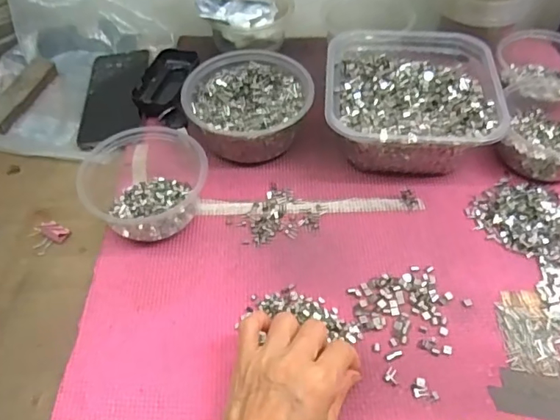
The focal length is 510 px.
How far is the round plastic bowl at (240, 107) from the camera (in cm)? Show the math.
Edges: (181, 99), (314, 99)
Real size ≈ 14.6 cm
Apparent size = 314 - 181 = 133 px
Distance = focal length × real size / apparent size = 510 × 14.6 / 133 = 56.0 cm
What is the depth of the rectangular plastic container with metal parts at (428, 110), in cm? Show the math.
Edges: (324, 101), (506, 102)
Real size ≈ 19.7 cm
Apparent size = √((506 - 324)² + (102 - 101)²) = 182 px
Distance = focal length × real size / apparent size = 510 × 19.7 / 182 = 55.2 cm
